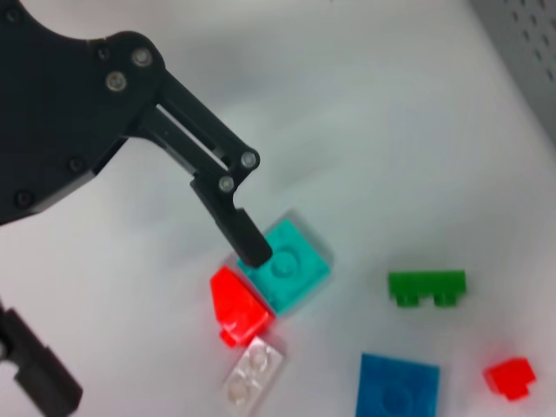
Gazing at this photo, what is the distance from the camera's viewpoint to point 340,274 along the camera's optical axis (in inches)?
9.55

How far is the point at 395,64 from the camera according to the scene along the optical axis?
269 millimetres

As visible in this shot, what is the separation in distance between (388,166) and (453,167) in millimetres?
30

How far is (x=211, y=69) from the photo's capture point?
28.4 cm

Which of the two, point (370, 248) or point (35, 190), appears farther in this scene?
point (370, 248)

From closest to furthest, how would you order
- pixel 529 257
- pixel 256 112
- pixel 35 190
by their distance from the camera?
pixel 35 190
pixel 529 257
pixel 256 112

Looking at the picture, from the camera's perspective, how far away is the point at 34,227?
272 millimetres

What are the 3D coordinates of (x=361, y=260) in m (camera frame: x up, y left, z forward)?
(-0.022, -0.036, 0.243)

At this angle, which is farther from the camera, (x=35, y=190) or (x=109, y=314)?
(x=109, y=314)

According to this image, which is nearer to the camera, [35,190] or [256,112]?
[35,190]

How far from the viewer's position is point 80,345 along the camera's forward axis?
25.0 centimetres

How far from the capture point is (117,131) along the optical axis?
0.463ft

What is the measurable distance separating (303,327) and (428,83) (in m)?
0.135

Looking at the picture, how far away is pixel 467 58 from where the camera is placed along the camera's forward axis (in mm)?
264

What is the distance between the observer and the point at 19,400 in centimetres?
24.7

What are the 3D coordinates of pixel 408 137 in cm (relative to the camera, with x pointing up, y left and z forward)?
(3.6, -6.1, 25.7)

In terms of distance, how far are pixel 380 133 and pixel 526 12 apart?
0.261ft

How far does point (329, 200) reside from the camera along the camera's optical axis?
0.254 metres

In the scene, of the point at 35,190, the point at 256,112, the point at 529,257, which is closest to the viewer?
the point at 35,190

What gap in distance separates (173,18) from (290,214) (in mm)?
134

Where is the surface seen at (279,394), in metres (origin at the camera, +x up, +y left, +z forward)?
(-0.080, 0.002, 0.231)

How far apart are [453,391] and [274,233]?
0.101 meters

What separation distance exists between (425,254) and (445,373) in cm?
5.2
